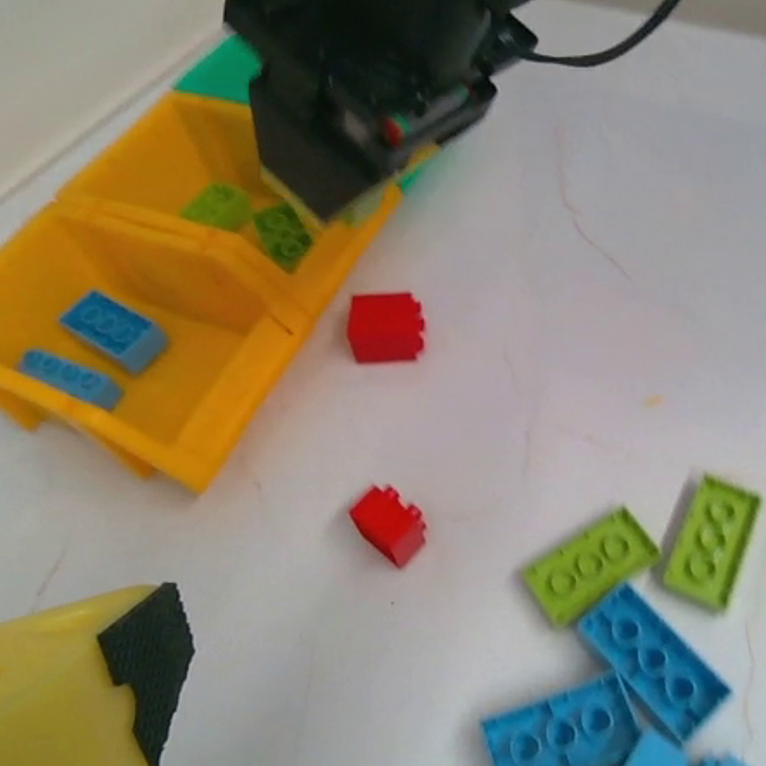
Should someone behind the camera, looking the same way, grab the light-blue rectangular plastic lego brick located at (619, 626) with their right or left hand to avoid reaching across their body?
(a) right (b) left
(a) right

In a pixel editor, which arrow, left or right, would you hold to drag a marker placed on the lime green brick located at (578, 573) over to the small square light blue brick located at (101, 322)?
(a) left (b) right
(a) left

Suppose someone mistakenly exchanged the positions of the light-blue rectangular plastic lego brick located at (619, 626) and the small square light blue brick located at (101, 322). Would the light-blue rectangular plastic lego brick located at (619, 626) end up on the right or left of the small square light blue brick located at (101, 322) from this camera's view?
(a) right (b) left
(b) left

